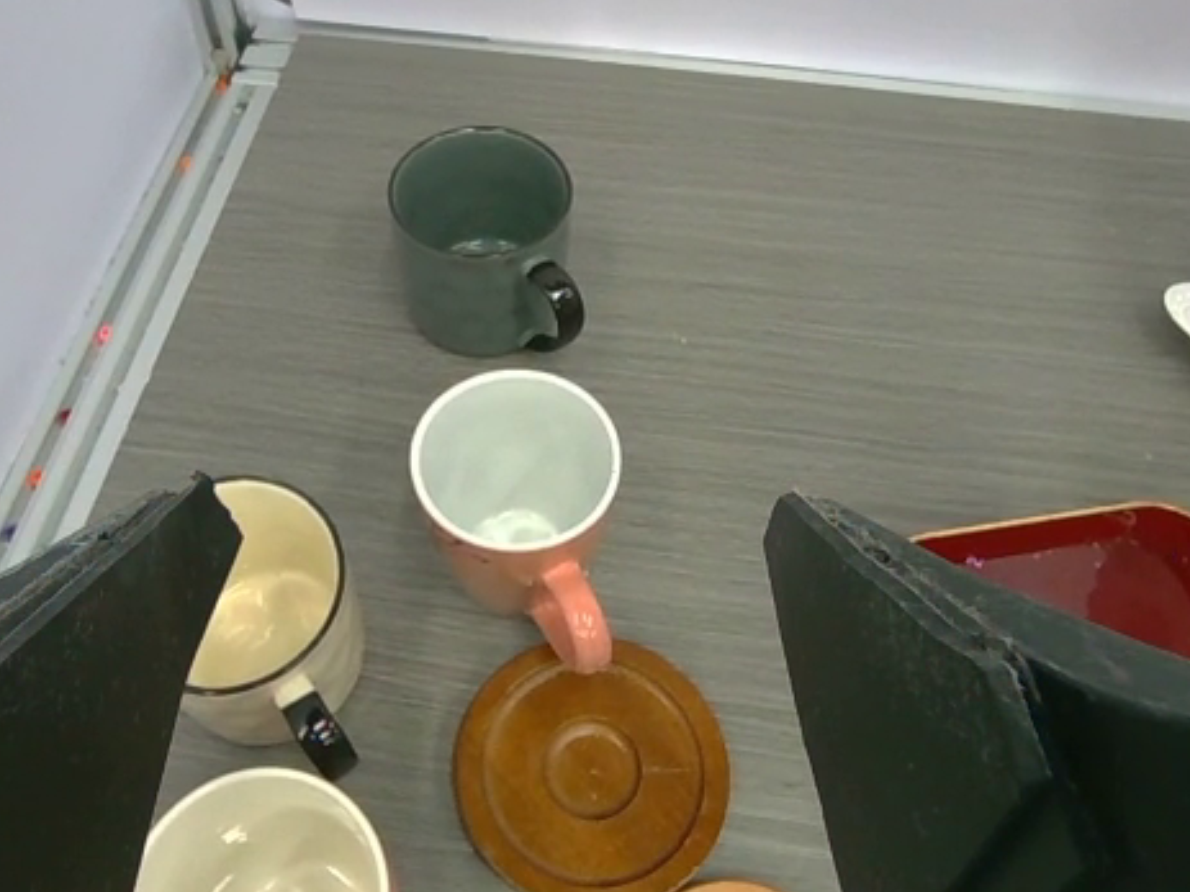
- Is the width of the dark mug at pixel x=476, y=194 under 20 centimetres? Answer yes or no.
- yes
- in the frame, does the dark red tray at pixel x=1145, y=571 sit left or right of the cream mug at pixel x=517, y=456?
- right
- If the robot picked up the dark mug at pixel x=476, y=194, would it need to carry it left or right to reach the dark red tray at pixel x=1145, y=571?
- right
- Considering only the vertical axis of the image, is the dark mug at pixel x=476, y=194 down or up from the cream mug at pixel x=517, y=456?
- up
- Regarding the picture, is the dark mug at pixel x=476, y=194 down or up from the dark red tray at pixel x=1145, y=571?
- up
